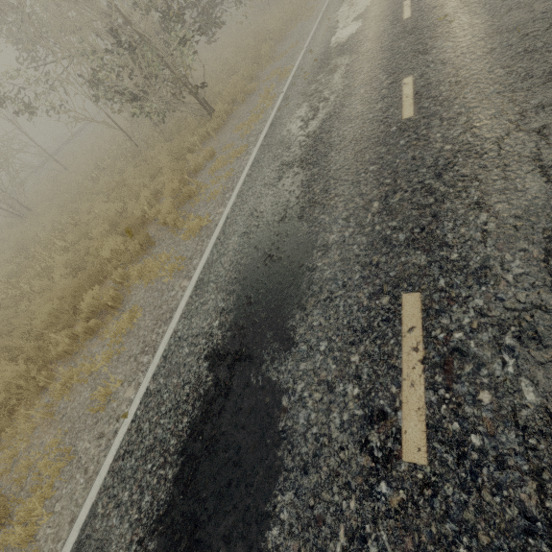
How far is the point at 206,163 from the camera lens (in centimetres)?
933

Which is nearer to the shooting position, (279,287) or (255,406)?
(255,406)

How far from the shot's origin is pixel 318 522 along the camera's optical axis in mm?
2334

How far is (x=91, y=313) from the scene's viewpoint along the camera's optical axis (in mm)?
6689

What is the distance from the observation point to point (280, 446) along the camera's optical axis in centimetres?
283

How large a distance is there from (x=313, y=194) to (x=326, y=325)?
2533 millimetres

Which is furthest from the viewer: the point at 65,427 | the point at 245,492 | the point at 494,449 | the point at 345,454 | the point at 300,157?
the point at 300,157

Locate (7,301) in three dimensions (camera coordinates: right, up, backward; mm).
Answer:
(-7902, -759, -9404)

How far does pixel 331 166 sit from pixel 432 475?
4.54 m

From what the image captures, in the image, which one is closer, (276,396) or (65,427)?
(276,396)

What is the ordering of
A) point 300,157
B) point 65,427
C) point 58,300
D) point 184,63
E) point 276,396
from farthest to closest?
point 184,63
point 58,300
point 300,157
point 65,427
point 276,396

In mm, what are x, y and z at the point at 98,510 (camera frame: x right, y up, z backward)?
(-1985, -2629, -3558)

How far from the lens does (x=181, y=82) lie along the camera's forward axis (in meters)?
10.5

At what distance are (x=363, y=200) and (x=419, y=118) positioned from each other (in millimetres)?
1851

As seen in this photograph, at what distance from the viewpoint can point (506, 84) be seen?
168 inches

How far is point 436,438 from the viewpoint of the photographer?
226 centimetres

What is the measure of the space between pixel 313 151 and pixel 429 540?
5.76 metres

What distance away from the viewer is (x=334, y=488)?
7.91 feet

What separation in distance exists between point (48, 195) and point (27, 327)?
1413cm

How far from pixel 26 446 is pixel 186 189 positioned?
6111 mm

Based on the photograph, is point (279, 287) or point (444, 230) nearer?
point (444, 230)

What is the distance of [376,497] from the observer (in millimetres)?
2233

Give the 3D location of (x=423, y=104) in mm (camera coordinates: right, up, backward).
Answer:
(2464, 2856, -4981)
